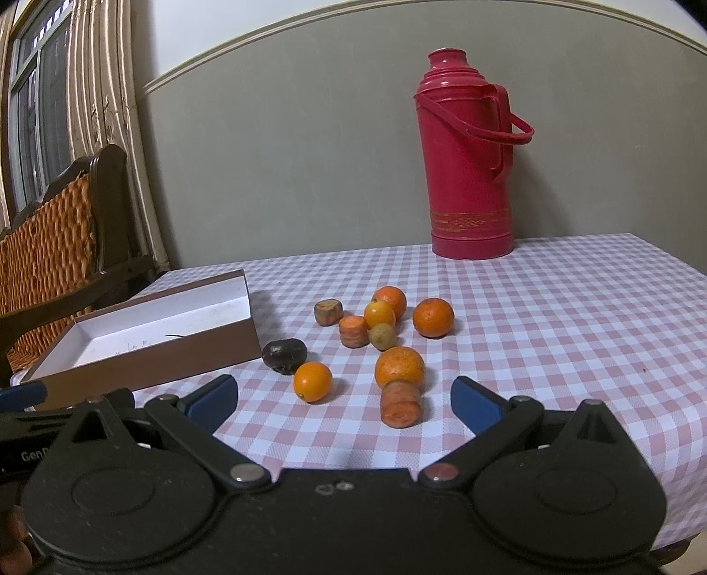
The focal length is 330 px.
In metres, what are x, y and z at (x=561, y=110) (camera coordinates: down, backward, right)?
(-0.379, -0.477, 0.434)

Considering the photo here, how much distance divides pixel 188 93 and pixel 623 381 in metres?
0.977

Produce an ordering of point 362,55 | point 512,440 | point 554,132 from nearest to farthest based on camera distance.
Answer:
point 512,440 → point 554,132 → point 362,55

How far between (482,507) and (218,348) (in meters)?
0.311

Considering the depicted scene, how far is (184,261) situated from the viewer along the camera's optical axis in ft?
2.773

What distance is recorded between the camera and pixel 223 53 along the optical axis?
594 millimetres

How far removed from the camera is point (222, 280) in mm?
493

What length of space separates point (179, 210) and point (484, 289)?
770mm

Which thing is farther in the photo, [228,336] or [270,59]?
[270,59]

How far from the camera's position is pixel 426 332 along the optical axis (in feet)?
1.019

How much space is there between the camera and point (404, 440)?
20.3 cm

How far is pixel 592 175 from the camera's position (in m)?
0.506

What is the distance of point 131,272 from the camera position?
2.333 ft

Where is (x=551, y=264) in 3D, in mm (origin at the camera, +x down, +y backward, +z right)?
(-55, -440, 320)

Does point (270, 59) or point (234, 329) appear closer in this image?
point (234, 329)

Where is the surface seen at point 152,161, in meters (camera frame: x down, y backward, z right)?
(-0.386, -0.751, -0.542)

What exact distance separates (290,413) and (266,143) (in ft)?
2.033

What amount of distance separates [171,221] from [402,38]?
2.424 ft

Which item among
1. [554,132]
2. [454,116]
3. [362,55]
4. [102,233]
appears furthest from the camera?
[102,233]

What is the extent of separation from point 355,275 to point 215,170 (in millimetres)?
472

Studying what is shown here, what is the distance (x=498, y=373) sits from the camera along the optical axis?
0.806 ft

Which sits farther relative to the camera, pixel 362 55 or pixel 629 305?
pixel 362 55

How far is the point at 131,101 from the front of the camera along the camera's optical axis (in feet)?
2.101
